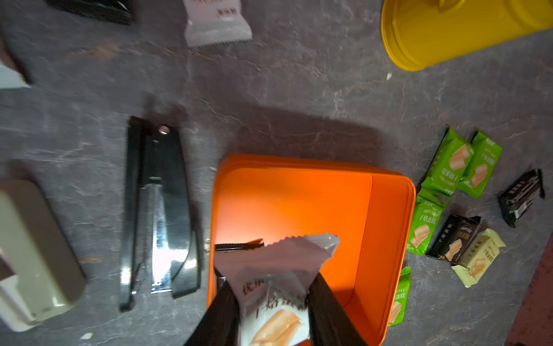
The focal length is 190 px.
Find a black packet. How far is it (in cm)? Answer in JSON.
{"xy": [459, 227], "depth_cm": 26.9}
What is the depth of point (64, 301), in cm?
15.2
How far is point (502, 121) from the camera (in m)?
0.280
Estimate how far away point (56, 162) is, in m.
0.157
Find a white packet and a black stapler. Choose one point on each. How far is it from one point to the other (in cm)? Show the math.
White packet: at (217, 24), depth ≈ 15.9 cm
Black stapler: at (156, 188), depth ≈ 15.7 cm
Gap in the image plane ≈ 13.4 cm
Depth gap = 15.9 − 15.7 = 0.2 cm
Total distance = √(gap in the image plane² + depth gap²) = √(13.4² + 0.2²) = 13.4 cm
